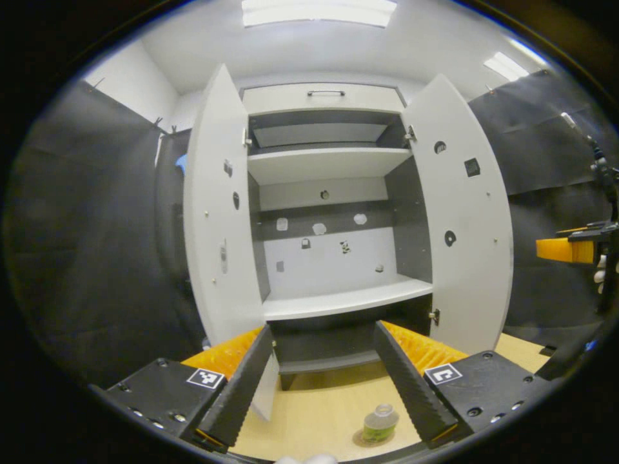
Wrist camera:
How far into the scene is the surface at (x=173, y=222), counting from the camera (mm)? 844 mm
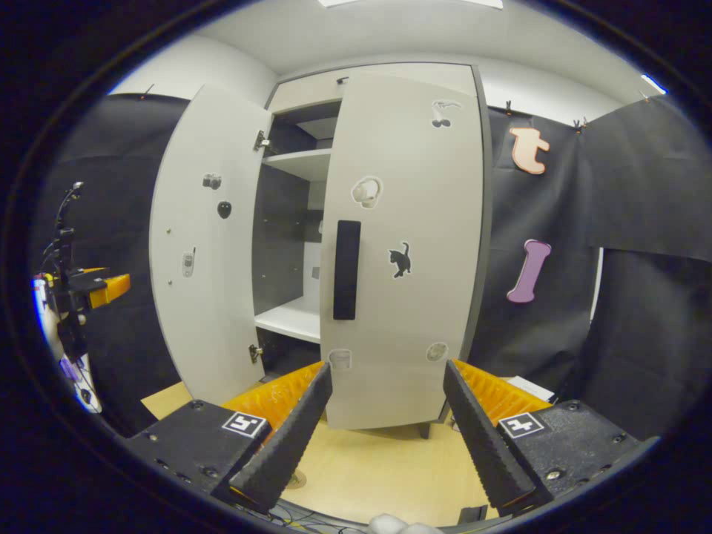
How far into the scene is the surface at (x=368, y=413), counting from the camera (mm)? 390 mm
